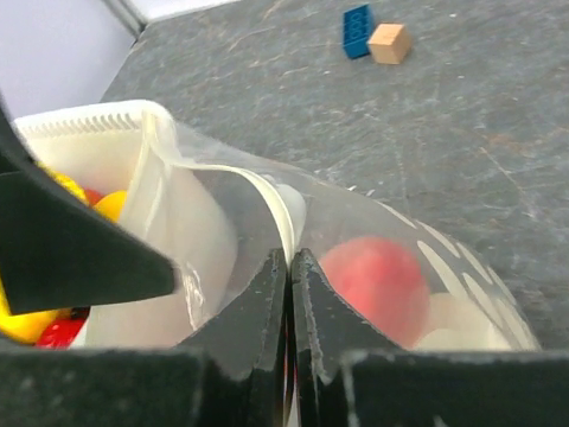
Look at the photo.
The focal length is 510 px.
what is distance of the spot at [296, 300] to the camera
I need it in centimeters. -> Roughly 10.5 cm from the viewpoint.
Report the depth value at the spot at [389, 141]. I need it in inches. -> Looks like 19.0 in.
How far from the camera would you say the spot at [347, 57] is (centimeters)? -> 57.3 cm, roughly.
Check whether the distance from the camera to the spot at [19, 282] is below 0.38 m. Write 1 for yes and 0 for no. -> 1
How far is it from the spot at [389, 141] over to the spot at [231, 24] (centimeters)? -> It's about 38.7 cm.
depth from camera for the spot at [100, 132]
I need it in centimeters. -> Maybe 49.2 cm.
